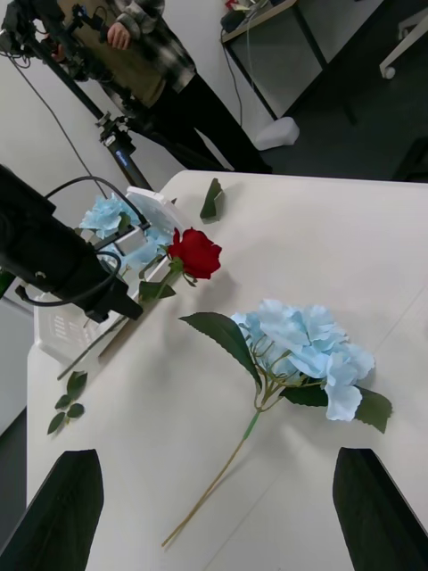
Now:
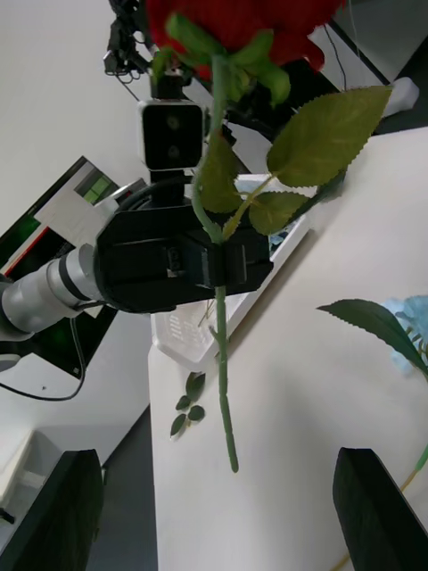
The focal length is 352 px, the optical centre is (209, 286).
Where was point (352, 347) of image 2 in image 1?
[213, 349]
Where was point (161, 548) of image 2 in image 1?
hidden
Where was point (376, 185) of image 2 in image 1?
[246, 216]
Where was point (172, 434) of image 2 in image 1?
[49, 432]
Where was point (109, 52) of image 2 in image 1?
[3, 30]
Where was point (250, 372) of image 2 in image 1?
[129, 371]
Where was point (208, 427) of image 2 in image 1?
[86, 423]
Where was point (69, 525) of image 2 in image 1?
on the gripper
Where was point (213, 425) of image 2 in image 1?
[91, 420]
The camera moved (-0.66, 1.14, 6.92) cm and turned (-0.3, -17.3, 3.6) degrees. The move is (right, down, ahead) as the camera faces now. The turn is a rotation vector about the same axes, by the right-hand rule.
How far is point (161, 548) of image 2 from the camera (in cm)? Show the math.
In image 1: hidden, so can't triangulate
Depth: about 49.6 cm
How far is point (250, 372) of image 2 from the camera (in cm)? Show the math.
In image 1: (129, 371)
Lens distortion: small
Corrected for the turn = (129, 371) rotated by (0.3, 17.3, -3.6) degrees = (242, 369)
Disparity in x = 242 - 250 = -8 px, too small to triangulate
Depth: about 54.9 cm
